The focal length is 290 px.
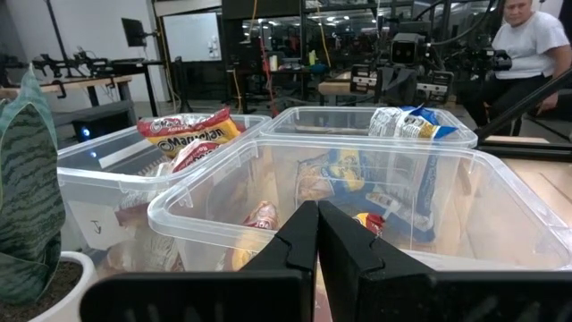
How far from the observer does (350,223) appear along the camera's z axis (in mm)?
84

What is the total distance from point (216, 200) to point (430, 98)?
0.42 metres

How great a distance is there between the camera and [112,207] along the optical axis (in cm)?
28.0

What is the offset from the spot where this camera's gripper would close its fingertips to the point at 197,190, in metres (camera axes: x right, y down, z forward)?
(-0.088, 0.005, 0.138)

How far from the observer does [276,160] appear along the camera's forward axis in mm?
354

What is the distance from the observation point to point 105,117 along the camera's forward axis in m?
2.95

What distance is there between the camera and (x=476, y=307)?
0.04 meters

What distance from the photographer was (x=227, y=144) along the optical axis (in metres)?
0.32

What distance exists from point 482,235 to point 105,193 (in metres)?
0.34

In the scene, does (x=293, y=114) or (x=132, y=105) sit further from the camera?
(x=132, y=105)

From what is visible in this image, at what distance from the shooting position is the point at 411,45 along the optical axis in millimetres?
497

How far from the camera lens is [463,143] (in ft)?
0.99

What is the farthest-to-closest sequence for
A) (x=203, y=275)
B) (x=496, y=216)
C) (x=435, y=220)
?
1. (x=435, y=220)
2. (x=496, y=216)
3. (x=203, y=275)

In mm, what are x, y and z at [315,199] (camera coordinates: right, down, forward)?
(34, 47, 367)

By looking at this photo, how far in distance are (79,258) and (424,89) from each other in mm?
545

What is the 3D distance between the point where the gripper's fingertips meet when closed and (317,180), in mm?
247

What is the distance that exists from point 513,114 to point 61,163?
851 mm

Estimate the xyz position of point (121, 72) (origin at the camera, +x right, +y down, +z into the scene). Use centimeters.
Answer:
(-196.1, -105.9, 337.1)

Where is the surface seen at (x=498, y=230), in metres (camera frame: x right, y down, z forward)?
(0.162, 0.052, 0.221)

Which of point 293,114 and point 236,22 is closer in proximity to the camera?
point 293,114

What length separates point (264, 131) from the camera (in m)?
0.38

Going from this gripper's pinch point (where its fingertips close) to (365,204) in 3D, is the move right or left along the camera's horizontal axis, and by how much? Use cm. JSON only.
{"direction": "right", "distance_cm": 8.4}

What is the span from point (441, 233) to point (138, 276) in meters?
0.38

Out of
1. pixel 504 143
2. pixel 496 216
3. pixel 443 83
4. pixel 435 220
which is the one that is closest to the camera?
pixel 496 216

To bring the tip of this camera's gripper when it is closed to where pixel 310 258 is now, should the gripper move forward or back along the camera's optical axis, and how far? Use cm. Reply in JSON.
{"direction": "back", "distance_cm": 4.6}

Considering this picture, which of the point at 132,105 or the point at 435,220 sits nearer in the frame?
the point at 435,220

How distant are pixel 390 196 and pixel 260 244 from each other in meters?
0.22
